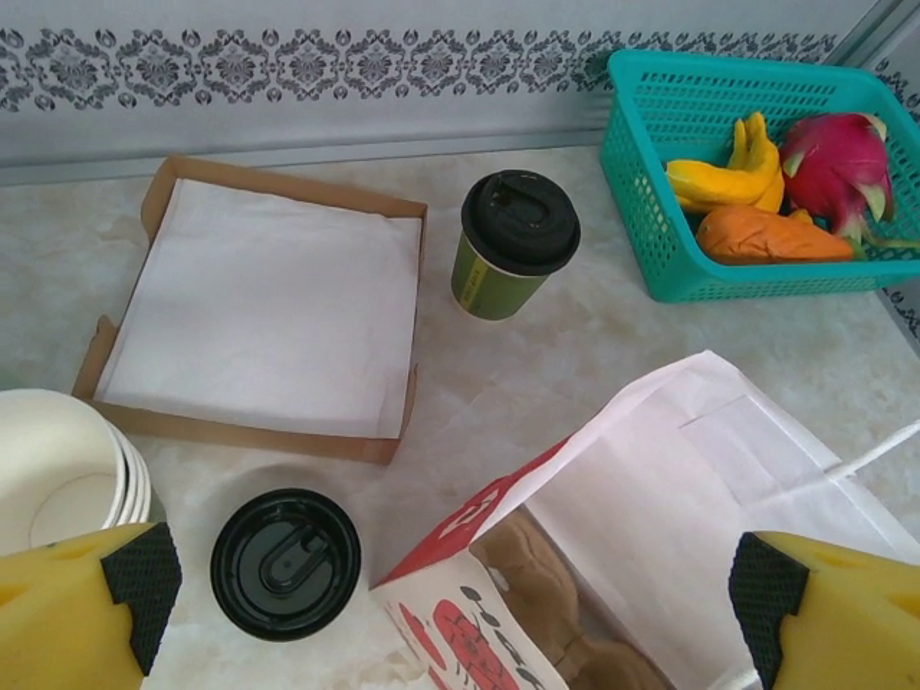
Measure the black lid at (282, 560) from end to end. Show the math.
Actual size ~ 9.0 cm
Edges: (235, 513), (337, 615)
Size in the image = sqrt((337 - 235)**2 + (615 - 513)**2) = 144 px
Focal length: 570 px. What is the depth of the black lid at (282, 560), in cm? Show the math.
Depth = focal length * actual size / size in the image = 570 * 9.0 / 144 = 35.6 cm
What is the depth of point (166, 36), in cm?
43.2
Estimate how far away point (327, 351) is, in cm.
41.6
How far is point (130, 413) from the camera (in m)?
0.36
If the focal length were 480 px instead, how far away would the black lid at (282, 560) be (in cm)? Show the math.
Depth = focal length * actual size / size in the image = 480 * 9.0 / 144 = 30.0 cm
